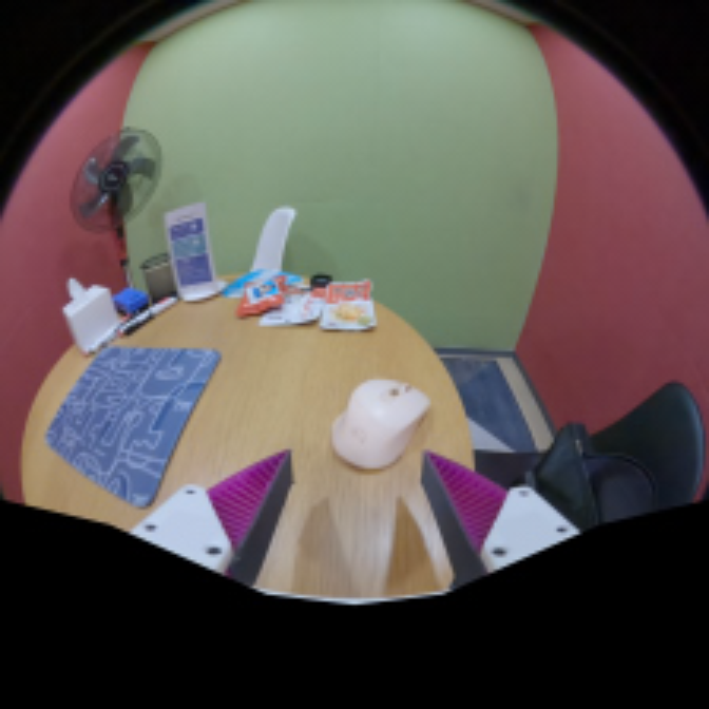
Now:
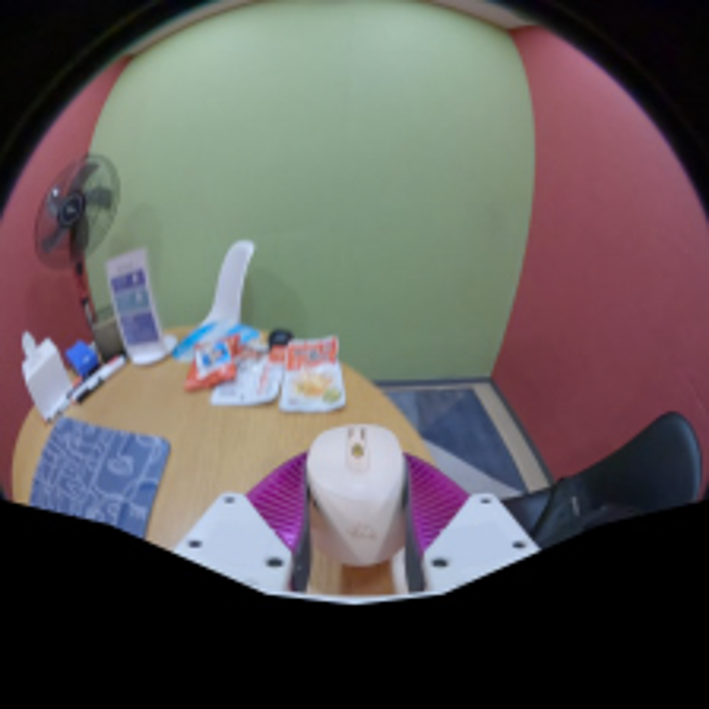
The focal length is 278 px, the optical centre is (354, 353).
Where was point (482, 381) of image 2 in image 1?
[505, 355]
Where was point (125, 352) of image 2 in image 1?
[176, 293]
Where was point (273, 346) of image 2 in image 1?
[315, 286]
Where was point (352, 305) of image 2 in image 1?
[385, 271]
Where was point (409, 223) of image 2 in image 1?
[440, 196]
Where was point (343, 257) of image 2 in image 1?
[377, 226]
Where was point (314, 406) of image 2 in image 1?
[350, 327]
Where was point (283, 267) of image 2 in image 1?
[320, 233]
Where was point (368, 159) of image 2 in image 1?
[401, 137]
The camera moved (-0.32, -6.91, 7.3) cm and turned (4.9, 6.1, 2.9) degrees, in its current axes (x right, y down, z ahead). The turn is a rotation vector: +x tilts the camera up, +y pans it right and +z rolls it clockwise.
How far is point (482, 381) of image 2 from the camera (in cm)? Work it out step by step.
In image 1: (505, 355)
Lens distortion: too large to triangulate
Depth by eye ≈ 159.7 cm
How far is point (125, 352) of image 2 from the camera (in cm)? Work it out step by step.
In image 1: (176, 293)
Lens distortion: too large to triangulate
Depth by eye ≈ 40.5 cm
